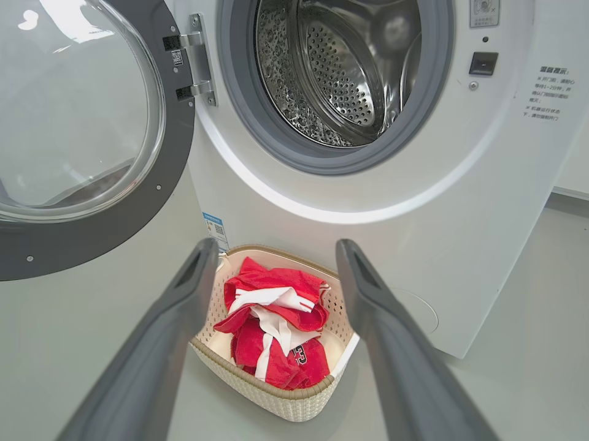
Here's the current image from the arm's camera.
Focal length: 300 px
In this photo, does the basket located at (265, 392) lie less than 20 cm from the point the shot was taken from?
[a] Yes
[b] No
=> b
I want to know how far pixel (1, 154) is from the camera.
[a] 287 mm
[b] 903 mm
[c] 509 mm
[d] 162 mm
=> a
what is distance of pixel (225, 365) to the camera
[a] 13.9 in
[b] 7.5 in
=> a
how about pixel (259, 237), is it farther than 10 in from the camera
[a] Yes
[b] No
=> a
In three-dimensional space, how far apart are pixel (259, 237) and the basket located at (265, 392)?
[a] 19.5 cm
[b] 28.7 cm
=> b
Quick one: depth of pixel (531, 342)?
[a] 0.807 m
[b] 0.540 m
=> b
